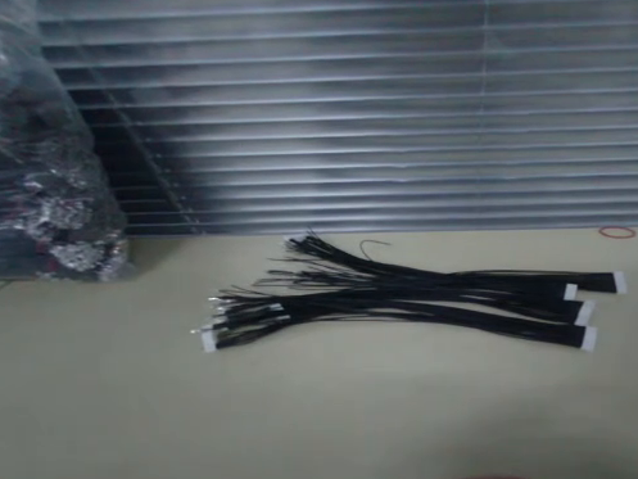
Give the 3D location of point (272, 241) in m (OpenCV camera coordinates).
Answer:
(-0.049, 0.005, 0.493)

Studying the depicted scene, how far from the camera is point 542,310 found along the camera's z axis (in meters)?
0.297

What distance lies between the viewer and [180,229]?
1.796 ft

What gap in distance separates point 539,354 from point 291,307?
0.213 metres

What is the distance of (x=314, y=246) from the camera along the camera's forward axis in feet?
1.533

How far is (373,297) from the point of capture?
360 mm

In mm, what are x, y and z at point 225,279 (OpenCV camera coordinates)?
(-90, 55, 438)

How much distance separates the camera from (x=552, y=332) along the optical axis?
270 millimetres

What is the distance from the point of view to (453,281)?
1.178 feet

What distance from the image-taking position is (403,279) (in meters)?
0.379

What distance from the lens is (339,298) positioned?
366 mm

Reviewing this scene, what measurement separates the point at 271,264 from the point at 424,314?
18.9 centimetres

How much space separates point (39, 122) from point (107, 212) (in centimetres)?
10.2

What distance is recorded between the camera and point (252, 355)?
0.315 m

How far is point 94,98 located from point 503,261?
460 mm

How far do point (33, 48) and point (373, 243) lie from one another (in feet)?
1.106

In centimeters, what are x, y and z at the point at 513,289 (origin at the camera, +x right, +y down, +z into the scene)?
(17.0, 5.6, 33.0)
